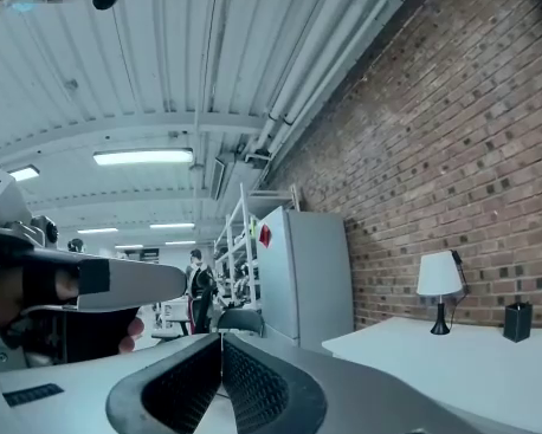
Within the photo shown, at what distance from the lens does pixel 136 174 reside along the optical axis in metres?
2.38

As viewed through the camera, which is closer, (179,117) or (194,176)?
(179,117)

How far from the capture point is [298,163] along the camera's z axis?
2051 mm

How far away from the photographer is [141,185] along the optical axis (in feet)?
8.75

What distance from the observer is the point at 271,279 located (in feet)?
4.12

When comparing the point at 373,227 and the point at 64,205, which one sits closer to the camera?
the point at 373,227

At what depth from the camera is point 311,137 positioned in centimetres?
181.9

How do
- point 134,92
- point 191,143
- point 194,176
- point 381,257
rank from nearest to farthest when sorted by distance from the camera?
1. point 381,257
2. point 134,92
3. point 191,143
4. point 194,176

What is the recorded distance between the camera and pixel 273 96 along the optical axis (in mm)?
1836

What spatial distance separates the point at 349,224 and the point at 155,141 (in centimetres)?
238.6

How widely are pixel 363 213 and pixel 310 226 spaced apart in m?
0.42

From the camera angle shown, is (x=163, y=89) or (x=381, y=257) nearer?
(x=381, y=257)

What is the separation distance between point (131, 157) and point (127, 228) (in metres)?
2.42

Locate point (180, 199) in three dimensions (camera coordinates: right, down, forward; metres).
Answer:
(-1.697, -0.380, 3.095)

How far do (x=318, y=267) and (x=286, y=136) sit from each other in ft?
4.62

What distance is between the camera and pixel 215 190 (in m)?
2.92

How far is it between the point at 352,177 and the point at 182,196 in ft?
9.43

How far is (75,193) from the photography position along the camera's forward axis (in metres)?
2.08

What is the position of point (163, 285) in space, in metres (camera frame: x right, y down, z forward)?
(-0.072, 0.046, 0.100)

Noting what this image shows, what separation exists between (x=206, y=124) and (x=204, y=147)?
2.030 feet

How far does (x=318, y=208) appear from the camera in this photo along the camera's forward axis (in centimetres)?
175.2

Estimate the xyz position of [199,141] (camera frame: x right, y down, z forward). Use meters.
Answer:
(-0.871, -1.003, 2.102)

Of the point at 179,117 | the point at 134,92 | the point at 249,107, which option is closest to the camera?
the point at 134,92
